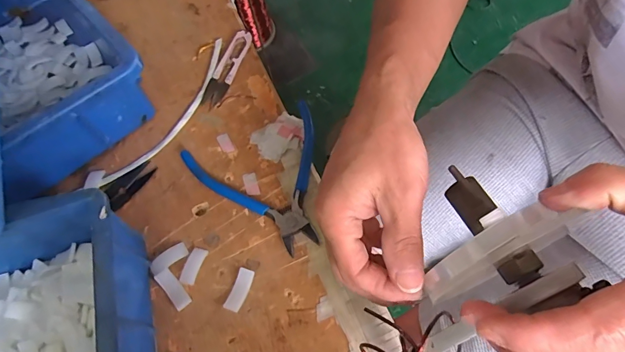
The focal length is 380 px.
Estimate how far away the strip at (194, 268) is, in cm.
31.3
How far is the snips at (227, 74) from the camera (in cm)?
40.0
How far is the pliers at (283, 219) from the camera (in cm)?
33.8
